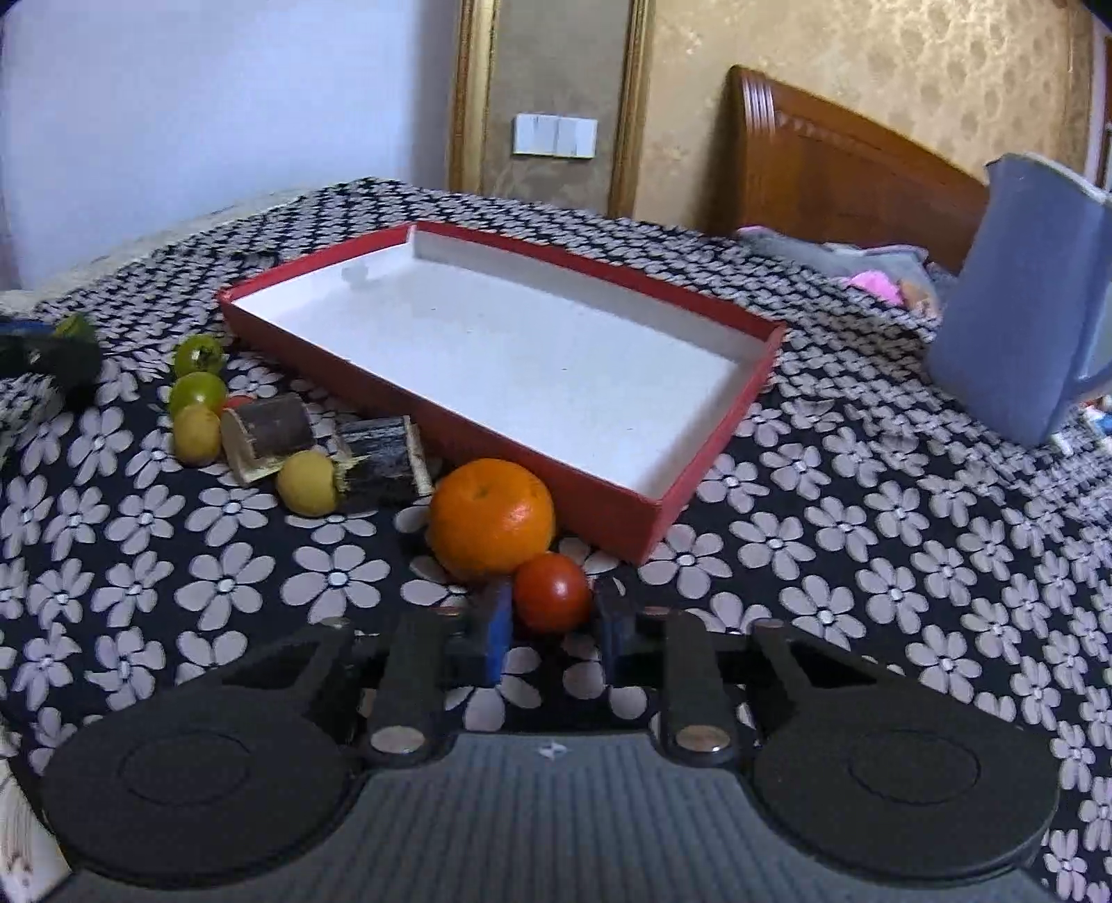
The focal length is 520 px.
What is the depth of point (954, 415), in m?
0.307
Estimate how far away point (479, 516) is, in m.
0.164
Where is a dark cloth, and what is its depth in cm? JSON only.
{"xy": [869, 542], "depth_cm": 20.0}
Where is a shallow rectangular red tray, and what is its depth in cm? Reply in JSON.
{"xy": [545, 359], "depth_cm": 29.3}
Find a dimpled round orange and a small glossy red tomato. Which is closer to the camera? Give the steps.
Dimpled round orange: pixel (492, 518), depth ≈ 16.3 cm
Small glossy red tomato: pixel (553, 592), depth ≈ 13.8 cm
Compare the depths: 13.8 < 16.3
Closer: small glossy red tomato
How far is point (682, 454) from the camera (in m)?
0.235
